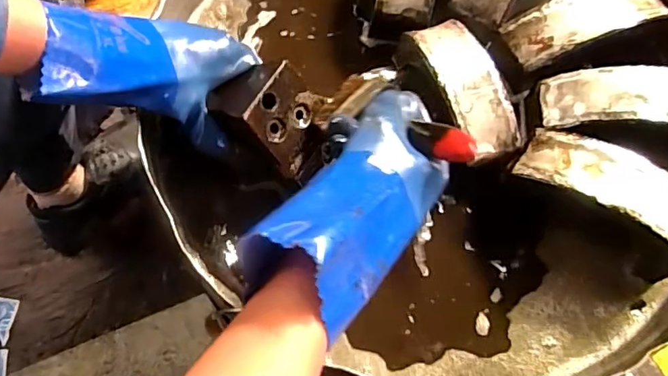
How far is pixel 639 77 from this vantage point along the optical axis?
1.864 feet

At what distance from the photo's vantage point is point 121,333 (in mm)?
781

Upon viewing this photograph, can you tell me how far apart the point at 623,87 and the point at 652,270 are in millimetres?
178

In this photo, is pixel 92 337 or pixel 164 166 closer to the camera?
pixel 164 166

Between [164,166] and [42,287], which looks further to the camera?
[42,287]

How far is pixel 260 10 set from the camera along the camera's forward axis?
65.3 centimetres

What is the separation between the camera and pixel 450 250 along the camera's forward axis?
568mm

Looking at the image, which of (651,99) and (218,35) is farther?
(651,99)

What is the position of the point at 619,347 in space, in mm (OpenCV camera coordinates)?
(258, 147, 542)

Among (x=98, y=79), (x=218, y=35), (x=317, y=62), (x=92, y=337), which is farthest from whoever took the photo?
(x=92, y=337)

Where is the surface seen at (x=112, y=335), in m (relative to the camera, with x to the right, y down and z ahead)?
(-0.337, 0.225, 0.779)

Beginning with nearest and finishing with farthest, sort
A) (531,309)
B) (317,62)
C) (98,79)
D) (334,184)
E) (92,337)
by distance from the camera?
(334,184) < (98,79) < (531,309) < (317,62) < (92,337)

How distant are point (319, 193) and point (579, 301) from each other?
33.7 cm

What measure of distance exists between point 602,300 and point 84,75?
0.515 metres

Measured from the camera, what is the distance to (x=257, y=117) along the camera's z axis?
0.477 meters

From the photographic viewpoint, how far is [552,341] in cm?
54.3

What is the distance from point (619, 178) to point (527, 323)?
0.515 ft

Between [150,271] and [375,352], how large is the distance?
45.0 cm

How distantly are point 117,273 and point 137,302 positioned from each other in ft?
0.210

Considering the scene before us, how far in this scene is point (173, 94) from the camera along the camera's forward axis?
1.526ft

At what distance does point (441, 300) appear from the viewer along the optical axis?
0.547m

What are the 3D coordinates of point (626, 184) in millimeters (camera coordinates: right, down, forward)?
(254, -3, 521)

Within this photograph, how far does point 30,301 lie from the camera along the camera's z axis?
2.624ft
